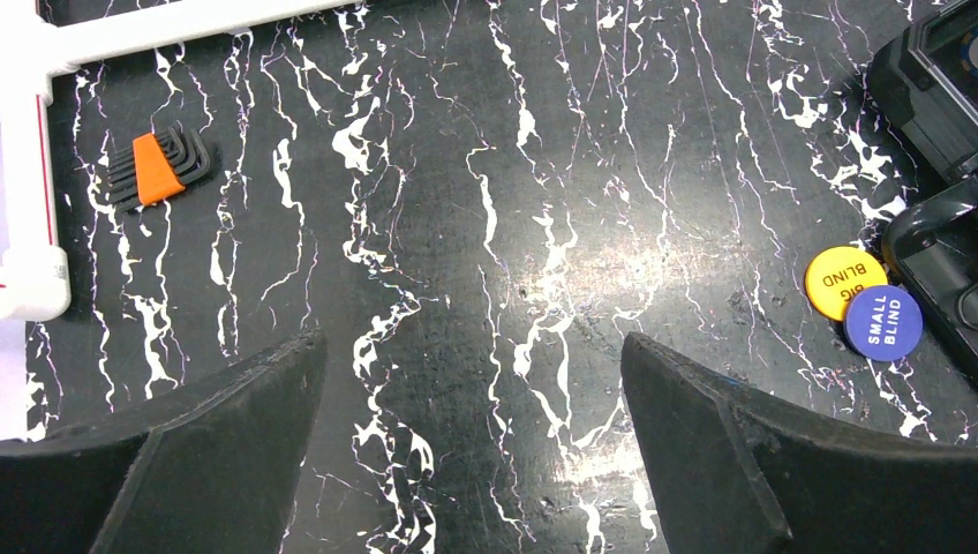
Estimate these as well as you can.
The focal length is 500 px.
lateral correction for the blue button @ x=885, y=320: Right: 256 mm.
sideways offset of the yellow round button @ x=843, y=271 from fingertips: Right: 236 mm.
forward reach from the fingertips to the yellow round button @ x=843, y=271: 126 mm.
the blue button @ x=885, y=320 forward offset from the gripper tips along the gripper's axis: 97 mm.
